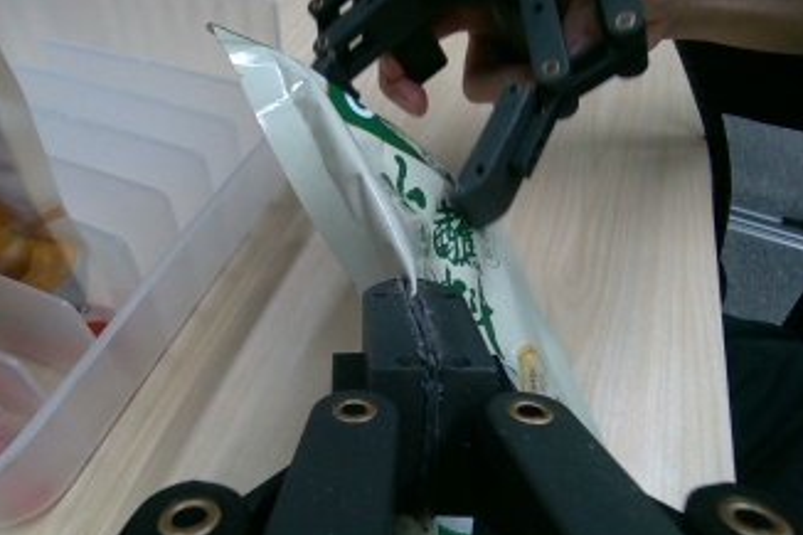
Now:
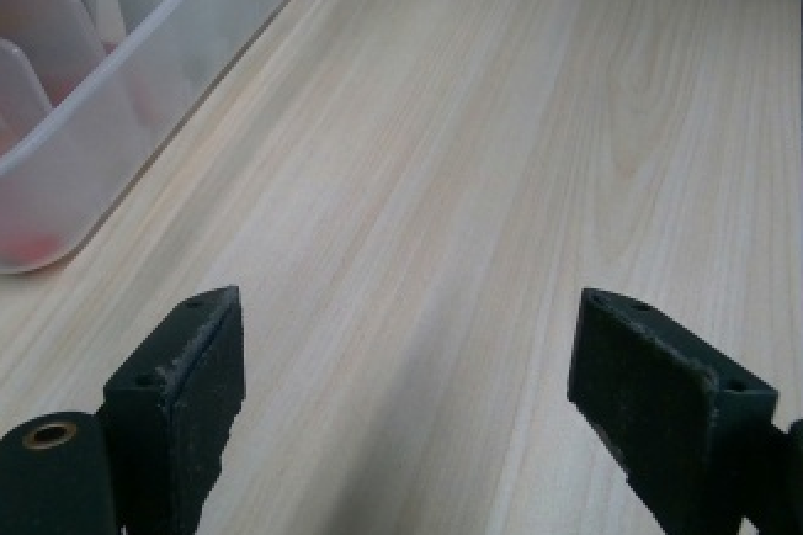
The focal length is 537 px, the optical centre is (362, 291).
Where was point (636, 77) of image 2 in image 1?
[569, 269]
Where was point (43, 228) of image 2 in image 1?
[33, 489]
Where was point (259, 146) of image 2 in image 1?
[232, 368]
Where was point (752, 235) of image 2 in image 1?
[684, 423]
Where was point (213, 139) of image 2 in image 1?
[190, 364]
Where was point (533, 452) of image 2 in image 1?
out of view
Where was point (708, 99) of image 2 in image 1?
[634, 286]
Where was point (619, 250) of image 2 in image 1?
hidden
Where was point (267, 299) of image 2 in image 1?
hidden
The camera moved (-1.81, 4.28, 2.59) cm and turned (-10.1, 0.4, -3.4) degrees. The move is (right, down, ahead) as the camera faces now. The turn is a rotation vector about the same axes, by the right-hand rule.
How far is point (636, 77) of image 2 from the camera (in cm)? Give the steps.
Same point in image 1: (569, 269)
Lens distortion: small
With the camera's turn undone = (569, 269) rotated by (10.1, -0.4, 3.4) degrees = (573, 185)
Disparity in y = 185 - 77 = 108 px
Pixels from centre = 185 - 291 = -106 px
Depth = (focal length * move down - pixels from centre * move ahead) / disparity = (537 * 4.28 - (-106) * 2.59) / 108 = (2298.36 - (-274.54)) / 108 = 2572.9 / 108 = 23.8 cm
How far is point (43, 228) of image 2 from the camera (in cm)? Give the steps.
Same point in image 1: (33, 489)
Lens distortion: small
With the camera's turn undone = (33, 489) rotated by (10.1, -0.4, 3.4) degrees = (34, 369)
Disparity in y = 369 - 228 = 141 px
Pixels from centre = 369 - 291 = 78 px
Depth = (focal length * move down - pixels from centre * move ahead) / disparity = (537 * 4.28 - 78 * 2.59) / 141 = (2298.36 - 202.02) / 141 = 2096.34 / 141 = 14.9 cm
